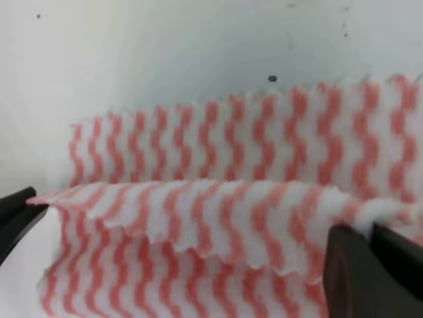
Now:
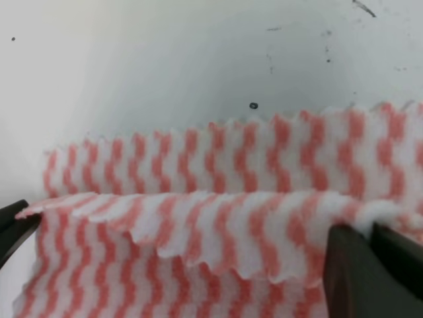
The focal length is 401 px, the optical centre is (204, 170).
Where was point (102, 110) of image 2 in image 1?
[125, 84]
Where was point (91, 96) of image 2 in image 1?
[114, 70]
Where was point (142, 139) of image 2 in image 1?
[164, 111]
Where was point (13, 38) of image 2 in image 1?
[38, 15]
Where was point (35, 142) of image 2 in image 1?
[61, 115]
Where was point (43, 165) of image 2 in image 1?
[69, 137]
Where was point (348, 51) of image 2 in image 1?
[365, 25]
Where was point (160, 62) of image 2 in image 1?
[182, 37]
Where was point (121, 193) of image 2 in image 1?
[144, 162]
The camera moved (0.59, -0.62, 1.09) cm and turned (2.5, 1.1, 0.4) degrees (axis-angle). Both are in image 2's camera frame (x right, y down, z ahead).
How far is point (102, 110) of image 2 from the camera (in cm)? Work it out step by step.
Match in image 1: (125, 84)
Lens distortion: small
With the camera's turn undone = (125, 84) rotated by (-2.5, -1.1, -0.4) degrees = (117, 102)
Disparity in x = 117 - 102 = 15 px
Pixels from centre = 117 - 204 = -87 px
Depth = (focal length · move right - pixels from centre · move ahead) / disparity = (401 · 0.59 - (-87) · 1.09) / 15 = (236.59 - (-94.83)) / 15 = 331.42 / 15 = 22.1 cm
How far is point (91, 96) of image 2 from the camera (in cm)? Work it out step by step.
Match in image 1: (114, 70)
Lens distortion: small
With the camera's turn undone = (114, 70) rotated by (-2.5, -1.1, -0.4) degrees = (106, 89)
Disparity in x = 106 - 91 = 15 px
Pixels from centre = 106 - 204 = -98 px
Depth = (focal length · move right - pixels from centre · move ahead) / disparity = (401 · 0.59 - (-98) · 1.09) / 15 = (236.59 - (-106.82)) / 15 = 343.41 / 15 = 22.9 cm
